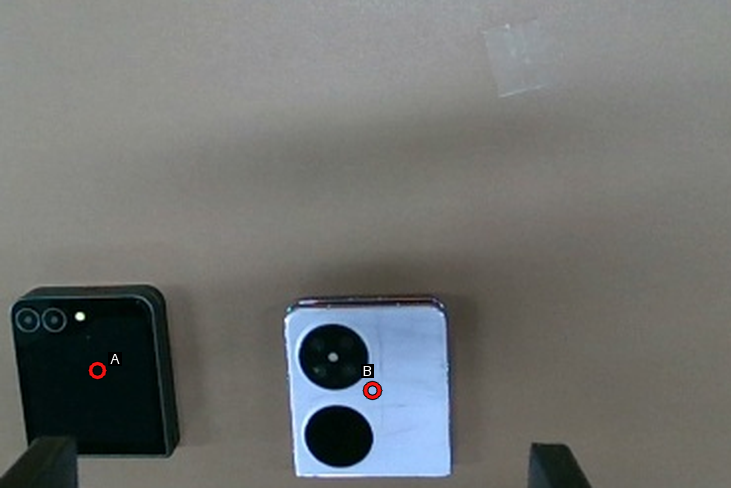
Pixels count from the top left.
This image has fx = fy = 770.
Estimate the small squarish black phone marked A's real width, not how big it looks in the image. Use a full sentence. The small squarish black phone marked A has a width of 74 mm.
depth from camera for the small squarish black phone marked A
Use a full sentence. The estimated depth of the small squarish black phone marked A from the camera is 363 mm.
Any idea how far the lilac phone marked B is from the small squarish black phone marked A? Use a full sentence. Between the lilac phone marked B and the small squarish black phone marked A, the distance is 131 mm.
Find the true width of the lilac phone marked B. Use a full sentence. The breadth of the lilac phone marked B is about 75 mm.
